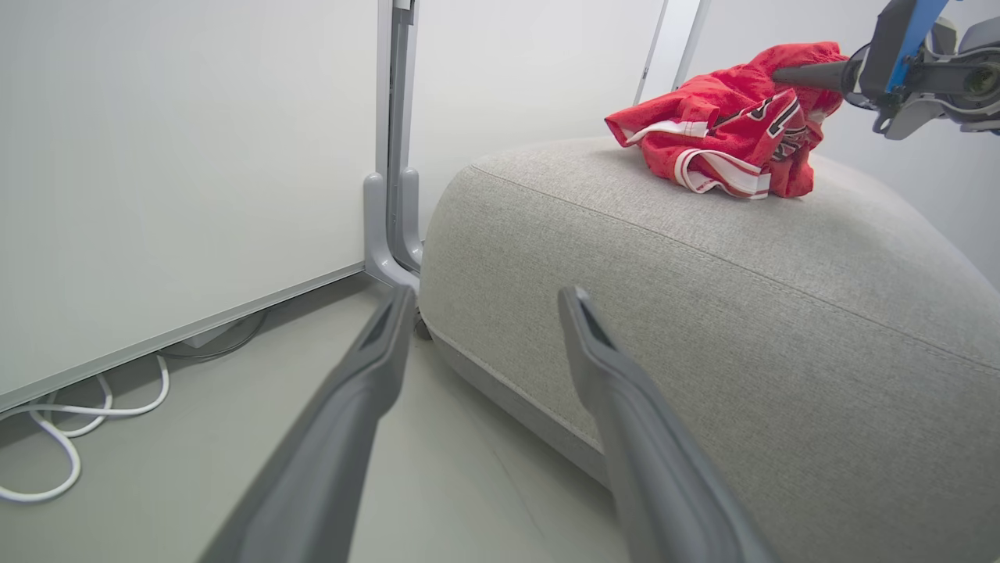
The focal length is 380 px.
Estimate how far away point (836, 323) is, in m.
0.24
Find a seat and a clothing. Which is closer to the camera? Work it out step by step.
Seat: at (703, 329), depth ≈ 28.3 cm
Clothing: at (726, 132), depth ≈ 33.7 cm
Depths: 28.3 < 33.7
Closer to the camera: seat
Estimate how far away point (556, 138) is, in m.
1.05
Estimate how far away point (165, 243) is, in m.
0.43
